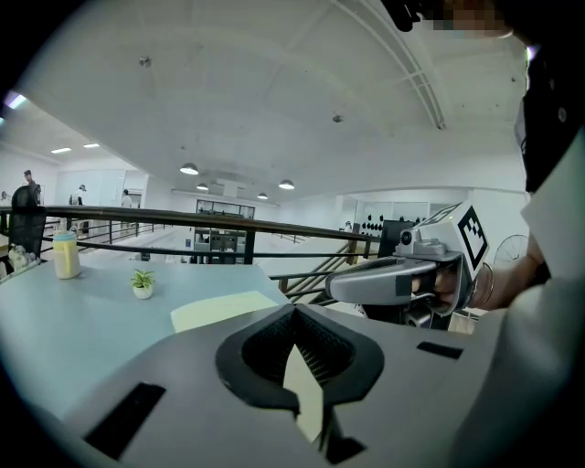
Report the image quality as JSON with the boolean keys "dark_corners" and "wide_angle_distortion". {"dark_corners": true, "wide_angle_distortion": true}
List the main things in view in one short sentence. In view are a table, a small potted plant, a yellow and white container, pale yellow sheet-like pieces, a railing, ceiling lights and a gripper device held by a person.
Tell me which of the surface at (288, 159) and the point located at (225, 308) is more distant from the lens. The surface at (288, 159) is the farther one.
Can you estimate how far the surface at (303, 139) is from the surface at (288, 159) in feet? Estimated: 3.5 feet.
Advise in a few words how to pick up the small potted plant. Grip the pot gently, keeping it upright.
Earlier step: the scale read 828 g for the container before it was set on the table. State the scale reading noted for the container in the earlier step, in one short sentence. The scale read 828 g for the container.
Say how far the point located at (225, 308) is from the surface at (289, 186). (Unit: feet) Around 15.4 feet, point to point.
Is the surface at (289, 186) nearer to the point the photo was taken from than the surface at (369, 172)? No
